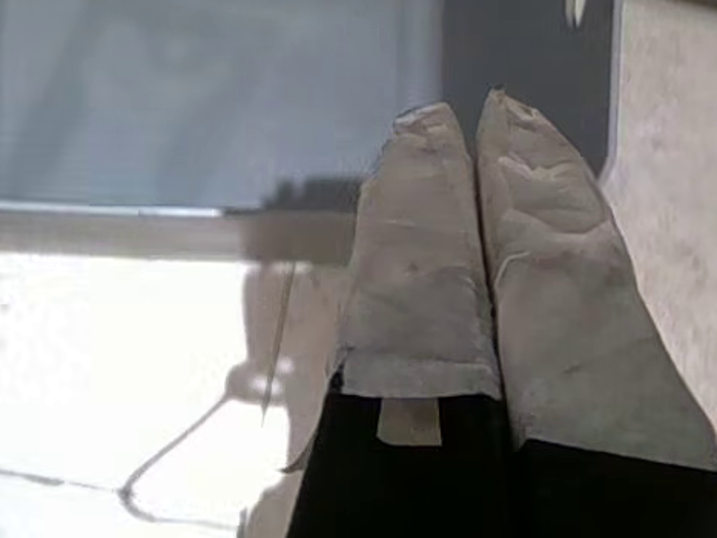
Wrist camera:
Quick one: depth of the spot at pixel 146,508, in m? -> 0.614 metres
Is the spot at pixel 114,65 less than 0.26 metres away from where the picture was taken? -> No
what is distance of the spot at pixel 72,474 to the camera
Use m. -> 0.612 metres
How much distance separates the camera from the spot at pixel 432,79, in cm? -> 64.6 centimetres
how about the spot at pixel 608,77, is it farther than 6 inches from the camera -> Yes
